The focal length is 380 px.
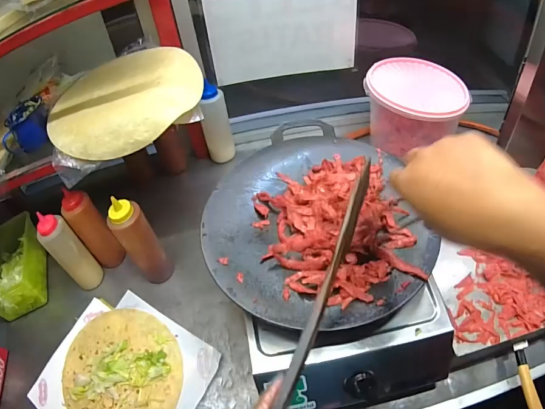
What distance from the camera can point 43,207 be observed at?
1130mm

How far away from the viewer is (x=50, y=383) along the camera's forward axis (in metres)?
0.556

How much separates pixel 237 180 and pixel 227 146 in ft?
0.902

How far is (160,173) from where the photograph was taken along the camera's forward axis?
857 mm

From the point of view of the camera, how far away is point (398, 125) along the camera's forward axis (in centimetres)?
74.0

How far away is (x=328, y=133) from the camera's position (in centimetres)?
63.9

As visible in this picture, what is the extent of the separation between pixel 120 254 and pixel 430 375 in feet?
1.979

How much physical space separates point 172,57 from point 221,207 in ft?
0.887

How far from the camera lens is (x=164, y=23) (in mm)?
630

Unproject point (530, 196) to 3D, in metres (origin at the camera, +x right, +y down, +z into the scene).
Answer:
(0.170, -0.012, 0.207)

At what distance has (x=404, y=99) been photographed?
65.4 centimetres

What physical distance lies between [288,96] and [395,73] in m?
0.371

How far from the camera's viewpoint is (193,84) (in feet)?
1.786

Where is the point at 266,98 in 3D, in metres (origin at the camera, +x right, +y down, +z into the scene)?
(-0.019, -0.301, 1.039)

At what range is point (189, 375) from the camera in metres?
0.547

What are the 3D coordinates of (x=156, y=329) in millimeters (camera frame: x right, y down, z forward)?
(-205, 209, 602)
